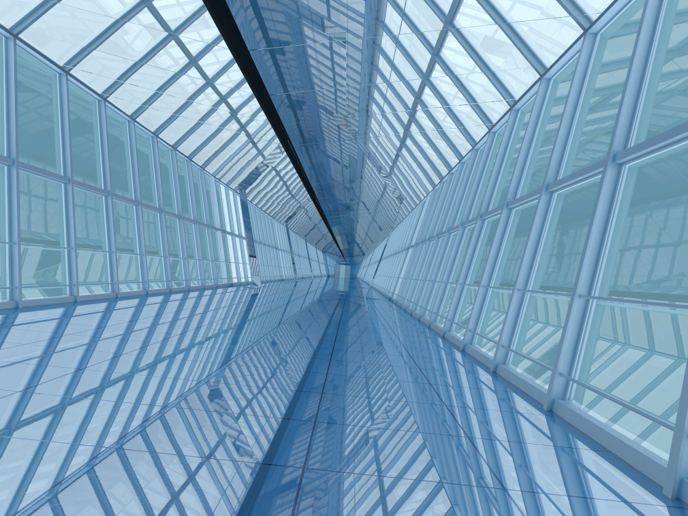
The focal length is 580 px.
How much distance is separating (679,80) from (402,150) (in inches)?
1254

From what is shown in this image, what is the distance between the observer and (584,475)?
12.2ft

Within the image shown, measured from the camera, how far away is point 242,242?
85.7ft

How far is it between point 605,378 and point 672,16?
1047 inches

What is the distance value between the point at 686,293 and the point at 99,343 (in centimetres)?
3382

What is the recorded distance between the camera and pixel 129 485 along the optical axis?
9.57 ft

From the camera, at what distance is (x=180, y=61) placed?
8259mm

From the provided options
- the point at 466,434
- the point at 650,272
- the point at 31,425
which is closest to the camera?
the point at 31,425

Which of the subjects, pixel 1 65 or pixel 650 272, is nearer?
pixel 650 272

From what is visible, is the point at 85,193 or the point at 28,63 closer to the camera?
the point at 85,193

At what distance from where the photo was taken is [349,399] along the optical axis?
5.16m

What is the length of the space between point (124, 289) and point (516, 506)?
3003 centimetres

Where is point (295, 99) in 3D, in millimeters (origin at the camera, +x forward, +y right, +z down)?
(9331, -806, -2566)

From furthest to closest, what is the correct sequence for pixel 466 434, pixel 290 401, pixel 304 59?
1. pixel 304 59
2. pixel 290 401
3. pixel 466 434

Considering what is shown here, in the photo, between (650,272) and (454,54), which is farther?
(650,272)

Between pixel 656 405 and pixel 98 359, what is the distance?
31793 mm

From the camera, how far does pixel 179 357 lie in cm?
641

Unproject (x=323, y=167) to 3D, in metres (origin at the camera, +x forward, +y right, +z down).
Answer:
(16.02, -0.56, -2.45)

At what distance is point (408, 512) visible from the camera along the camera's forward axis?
2923 millimetres

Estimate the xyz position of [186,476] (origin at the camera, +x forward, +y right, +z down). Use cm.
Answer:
(308, -73, 96)

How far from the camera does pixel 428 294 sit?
1549 centimetres

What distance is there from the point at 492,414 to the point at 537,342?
1965 centimetres

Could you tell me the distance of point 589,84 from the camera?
109 ft
